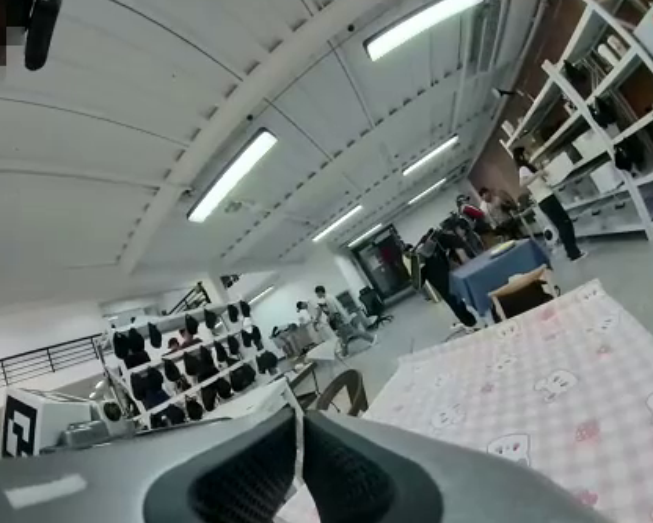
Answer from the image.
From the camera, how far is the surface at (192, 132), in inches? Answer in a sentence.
Seen from the camera, the surface at (192, 132) lies at a depth of 69.5 in.

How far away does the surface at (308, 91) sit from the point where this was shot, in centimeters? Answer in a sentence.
The estimated depth of the surface at (308, 91) from the camera is 211.4 cm.

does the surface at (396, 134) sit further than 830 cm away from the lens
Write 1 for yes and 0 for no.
0

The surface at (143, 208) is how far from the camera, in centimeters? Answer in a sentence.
The z-distance from the camera to the surface at (143, 208) is 208.2 cm.

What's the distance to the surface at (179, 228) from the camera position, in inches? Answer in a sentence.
Seen from the camera, the surface at (179, 228) lies at a depth of 110.3 in.

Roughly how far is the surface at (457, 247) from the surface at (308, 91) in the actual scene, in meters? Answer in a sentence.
Between the surface at (457, 247) and the surface at (308, 91), the distance is 2.304 m.

